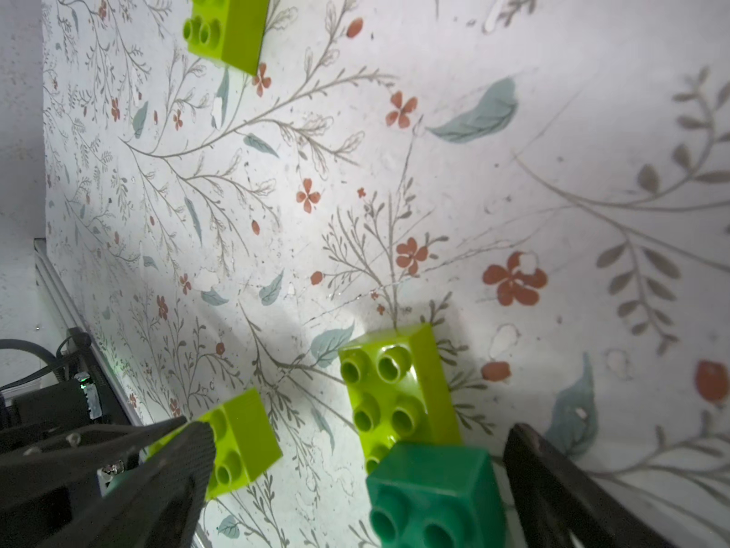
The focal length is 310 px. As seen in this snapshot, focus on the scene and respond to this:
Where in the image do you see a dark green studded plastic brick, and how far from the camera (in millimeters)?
(438, 493), 78 millimeters

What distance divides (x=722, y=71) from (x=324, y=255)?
127 mm

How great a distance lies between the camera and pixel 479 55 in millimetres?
96

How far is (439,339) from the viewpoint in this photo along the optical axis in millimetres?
114

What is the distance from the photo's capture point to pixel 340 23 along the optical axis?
123 mm

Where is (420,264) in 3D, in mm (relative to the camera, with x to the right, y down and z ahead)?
(21, -3, 115)

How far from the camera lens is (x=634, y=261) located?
0.081 meters

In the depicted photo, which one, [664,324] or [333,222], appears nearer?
[664,324]

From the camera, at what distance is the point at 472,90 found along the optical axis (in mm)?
98

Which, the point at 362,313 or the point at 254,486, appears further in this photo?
the point at 254,486

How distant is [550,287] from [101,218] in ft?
1.270

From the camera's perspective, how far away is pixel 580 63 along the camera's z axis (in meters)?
0.082

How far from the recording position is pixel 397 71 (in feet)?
0.365

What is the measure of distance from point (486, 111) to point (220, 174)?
0.150 m

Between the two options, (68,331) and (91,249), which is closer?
(91,249)

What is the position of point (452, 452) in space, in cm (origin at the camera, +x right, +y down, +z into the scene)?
(2.6, 4.9, 9.1)

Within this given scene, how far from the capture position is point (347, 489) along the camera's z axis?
0.491ft
